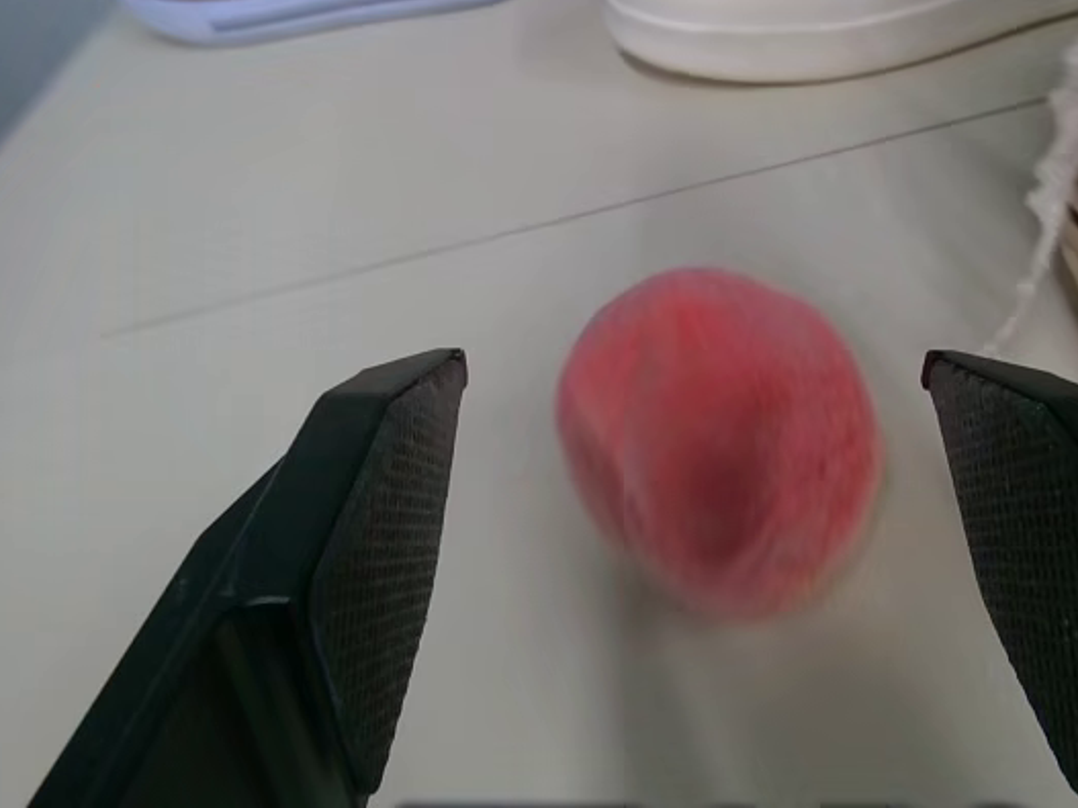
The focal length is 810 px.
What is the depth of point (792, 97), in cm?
29.6
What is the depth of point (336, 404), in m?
0.077
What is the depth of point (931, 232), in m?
0.230
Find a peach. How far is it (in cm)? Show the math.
Position in the image: (719, 465)
Endpoints: (595, 317), (851, 547)
Size in the image = sqrt((851 - 595)^2 + (547 - 317)^2) = 344 px
True size ≈ 6.3 cm
Depth = focal length * true size / size in the image = 810 * 6.3 / 344 = 14.8 cm
